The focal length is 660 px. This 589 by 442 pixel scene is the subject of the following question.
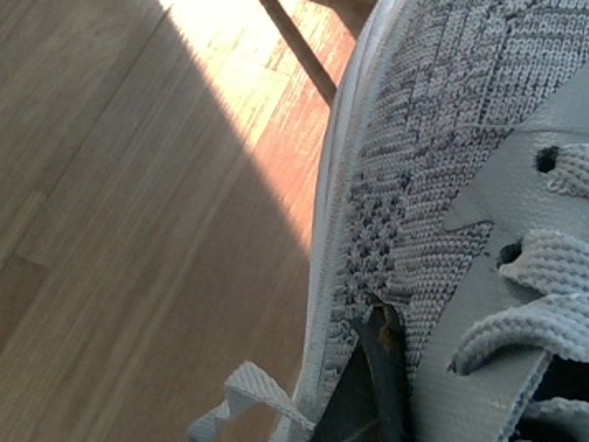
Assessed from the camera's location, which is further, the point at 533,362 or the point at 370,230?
the point at 370,230

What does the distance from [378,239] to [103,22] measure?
0.65m

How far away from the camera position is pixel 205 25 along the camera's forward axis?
0.65 meters

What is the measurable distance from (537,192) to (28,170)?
630 millimetres

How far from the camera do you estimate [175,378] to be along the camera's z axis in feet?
1.77

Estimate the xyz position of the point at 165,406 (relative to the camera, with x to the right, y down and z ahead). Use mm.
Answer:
(-100, 144, 531)

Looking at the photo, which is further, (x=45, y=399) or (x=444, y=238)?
(x=45, y=399)

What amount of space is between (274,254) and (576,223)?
0.50 m

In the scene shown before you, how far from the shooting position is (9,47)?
2.273 feet

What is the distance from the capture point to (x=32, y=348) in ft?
1.86

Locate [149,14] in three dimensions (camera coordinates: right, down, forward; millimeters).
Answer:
(-144, -207, 656)

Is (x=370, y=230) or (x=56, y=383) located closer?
(x=370, y=230)

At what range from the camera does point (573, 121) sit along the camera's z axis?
0.09 metres

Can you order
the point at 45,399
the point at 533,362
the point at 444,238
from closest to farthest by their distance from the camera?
the point at 533,362 < the point at 444,238 < the point at 45,399

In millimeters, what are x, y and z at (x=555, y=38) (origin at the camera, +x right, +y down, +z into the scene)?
(39, -27, 95)

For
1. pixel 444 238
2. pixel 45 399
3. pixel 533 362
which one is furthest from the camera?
pixel 45 399

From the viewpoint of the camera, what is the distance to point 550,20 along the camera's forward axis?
0.315ft

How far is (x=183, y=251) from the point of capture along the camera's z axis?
577 millimetres

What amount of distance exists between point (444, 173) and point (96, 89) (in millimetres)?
611

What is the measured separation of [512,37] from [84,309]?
521 millimetres

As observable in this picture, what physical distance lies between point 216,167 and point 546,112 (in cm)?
52.3

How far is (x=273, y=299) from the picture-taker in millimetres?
561

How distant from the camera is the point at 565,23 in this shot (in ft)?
0.31
